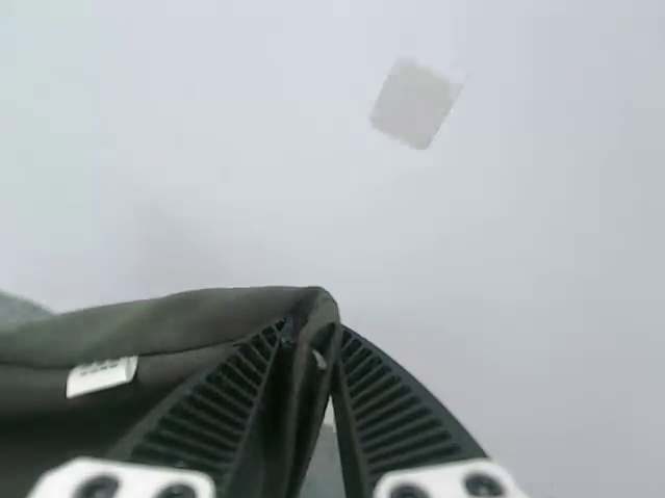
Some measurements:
**Tell me the distance from the camera to the surface at (476, 242).**
Close to 46.1 cm.

**What margin of depth does the surface at (143, 194) have over the surface at (500, 480)?**
The surface at (143, 194) is farther by 42.4 cm.

**Tell me: the surface at (338, 167) or the surface at (62, 291), which is nearer the camera?**
Going with the surface at (338, 167).

